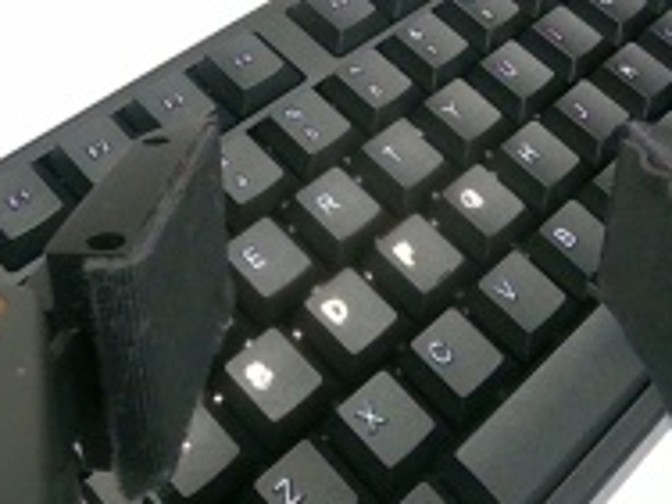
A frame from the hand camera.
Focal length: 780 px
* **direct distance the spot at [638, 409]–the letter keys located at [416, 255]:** 2.0 inches
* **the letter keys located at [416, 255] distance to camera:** 6.0 inches
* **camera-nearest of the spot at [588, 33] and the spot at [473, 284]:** the spot at [473, 284]
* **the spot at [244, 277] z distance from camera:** 5.8 inches
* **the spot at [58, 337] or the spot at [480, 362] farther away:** the spot at [480, 362]
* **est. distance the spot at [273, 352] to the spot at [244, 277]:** 0.6 inches
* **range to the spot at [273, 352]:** 5.5 inches
